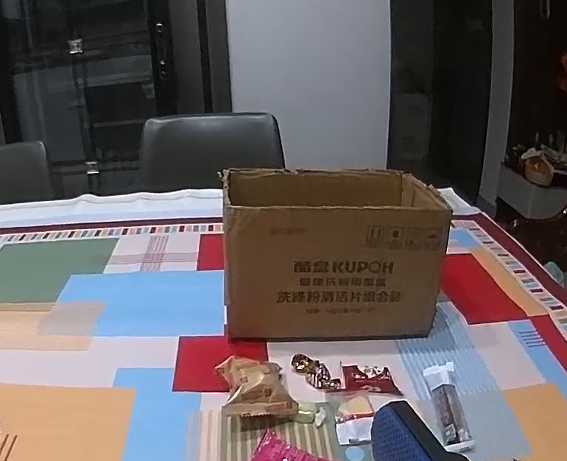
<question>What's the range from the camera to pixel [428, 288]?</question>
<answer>459 millimetres</answer>
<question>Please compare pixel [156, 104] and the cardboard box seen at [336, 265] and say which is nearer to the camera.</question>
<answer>the cardboard box seen at [336, 265]</answer>
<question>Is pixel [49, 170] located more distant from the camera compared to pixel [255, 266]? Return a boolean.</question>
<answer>true</answer>
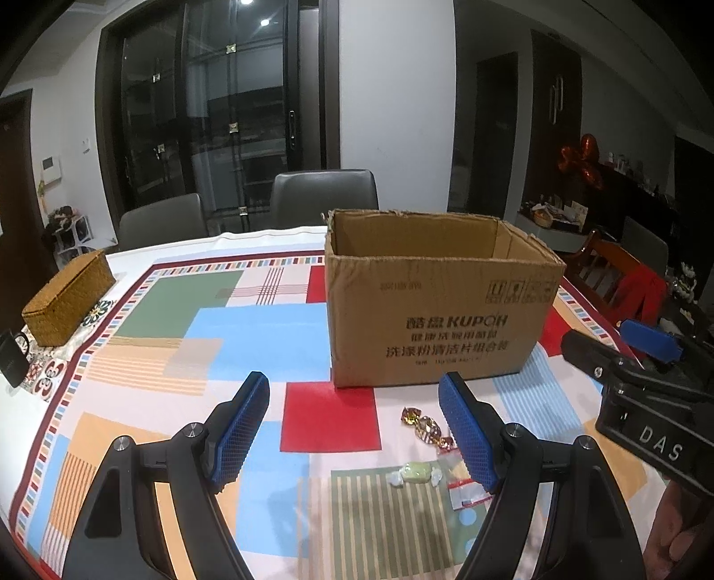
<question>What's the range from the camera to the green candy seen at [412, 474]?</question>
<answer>196 millimetres</answer>
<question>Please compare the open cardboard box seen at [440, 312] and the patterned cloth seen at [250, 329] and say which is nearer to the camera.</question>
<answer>the open cardboard box</answer>
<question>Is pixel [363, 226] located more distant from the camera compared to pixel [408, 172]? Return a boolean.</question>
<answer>false</answer>
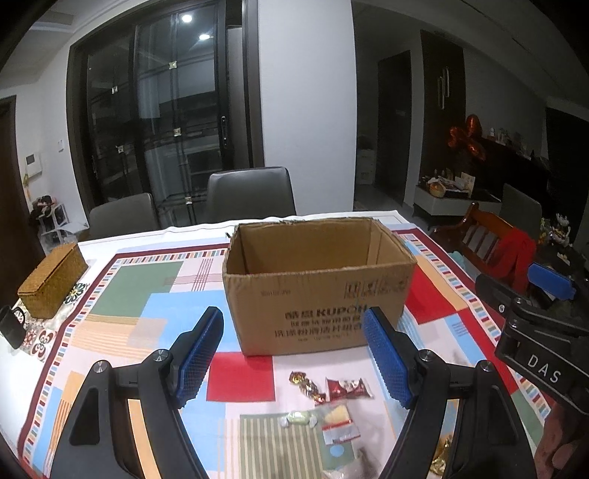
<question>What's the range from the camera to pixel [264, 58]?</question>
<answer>1020 millimetres</answer>
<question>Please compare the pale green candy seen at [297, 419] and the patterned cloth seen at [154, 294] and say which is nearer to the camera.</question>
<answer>the pale green candy</answer>
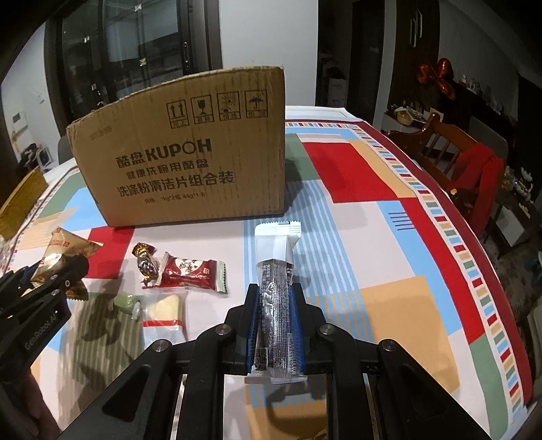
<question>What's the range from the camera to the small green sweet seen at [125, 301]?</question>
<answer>148 millimetres</answer>
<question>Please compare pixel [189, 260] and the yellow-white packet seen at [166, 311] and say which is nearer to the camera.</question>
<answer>the yellow-white packet seen at [166, 311]</answer>
